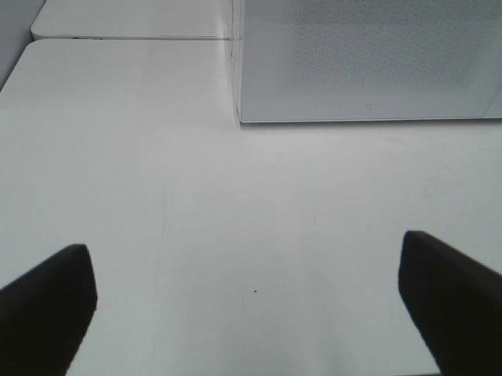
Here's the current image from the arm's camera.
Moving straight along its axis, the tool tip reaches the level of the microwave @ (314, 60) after 0.38 m.
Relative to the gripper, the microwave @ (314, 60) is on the right.
